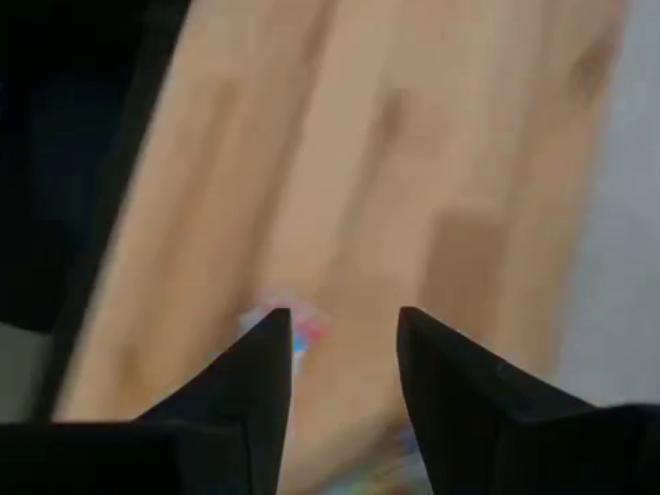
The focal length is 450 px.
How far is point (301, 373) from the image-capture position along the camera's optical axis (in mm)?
251

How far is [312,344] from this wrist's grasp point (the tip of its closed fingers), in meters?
0.148

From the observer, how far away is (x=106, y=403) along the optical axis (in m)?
0.255

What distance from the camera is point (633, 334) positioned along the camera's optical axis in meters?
0.243

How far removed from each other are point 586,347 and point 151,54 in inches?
12.27

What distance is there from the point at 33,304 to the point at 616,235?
1.131 feet

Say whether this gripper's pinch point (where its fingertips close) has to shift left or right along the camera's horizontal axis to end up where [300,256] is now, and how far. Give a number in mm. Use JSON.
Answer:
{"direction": "left", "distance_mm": 22}

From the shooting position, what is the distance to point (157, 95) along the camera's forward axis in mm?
280

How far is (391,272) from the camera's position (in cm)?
25.5

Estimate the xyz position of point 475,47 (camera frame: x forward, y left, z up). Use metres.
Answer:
(0.271, -0.086, 0.120)

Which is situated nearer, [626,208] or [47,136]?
[626,208]

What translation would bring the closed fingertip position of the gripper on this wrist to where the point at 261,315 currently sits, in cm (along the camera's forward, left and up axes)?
(14.6, 4.4, -2.1)

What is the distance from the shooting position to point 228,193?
268 mm

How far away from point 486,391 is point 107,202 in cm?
26.7

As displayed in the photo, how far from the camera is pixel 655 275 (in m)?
0.246

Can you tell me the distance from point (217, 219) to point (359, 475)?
0.534 feet

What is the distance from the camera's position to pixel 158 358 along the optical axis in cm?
25.7

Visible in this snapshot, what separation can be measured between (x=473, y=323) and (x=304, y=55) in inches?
7.44

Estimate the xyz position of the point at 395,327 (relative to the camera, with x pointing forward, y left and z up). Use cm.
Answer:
(25.1, -3.6, -4.5)

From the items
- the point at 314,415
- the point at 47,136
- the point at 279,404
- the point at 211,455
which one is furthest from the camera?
the point at 47,136

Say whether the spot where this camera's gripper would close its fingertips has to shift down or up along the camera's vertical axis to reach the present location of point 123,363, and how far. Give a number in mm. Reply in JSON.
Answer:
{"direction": "down", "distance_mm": 51}

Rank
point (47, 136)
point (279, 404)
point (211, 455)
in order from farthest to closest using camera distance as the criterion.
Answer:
point (47, 136) > point (279, 404) > point (211, 455)

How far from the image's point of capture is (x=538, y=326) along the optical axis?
9.69 inches

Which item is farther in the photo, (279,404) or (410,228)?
(410,228)

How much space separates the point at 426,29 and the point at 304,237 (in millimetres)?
147

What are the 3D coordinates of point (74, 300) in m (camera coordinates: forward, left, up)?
(0.265, 0.158, -0.033)
